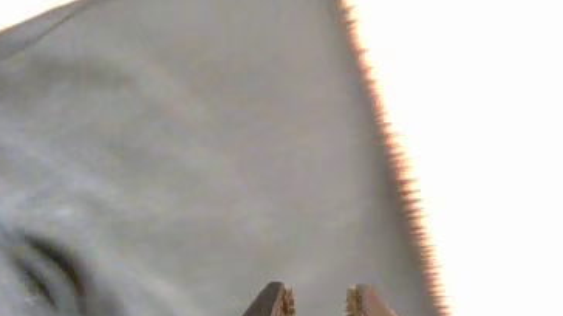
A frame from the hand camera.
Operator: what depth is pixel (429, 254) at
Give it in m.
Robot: Approx. 0.197 m.
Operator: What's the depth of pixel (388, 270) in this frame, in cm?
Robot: Approx. 20.8 cm.
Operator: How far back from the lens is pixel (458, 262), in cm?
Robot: Approx. 19.2 cm.
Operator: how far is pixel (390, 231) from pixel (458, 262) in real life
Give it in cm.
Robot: Approx. 2.9 cm.
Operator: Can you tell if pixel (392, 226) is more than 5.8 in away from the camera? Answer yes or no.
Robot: Yes.
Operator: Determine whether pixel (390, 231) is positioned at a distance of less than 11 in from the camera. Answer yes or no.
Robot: Yes.
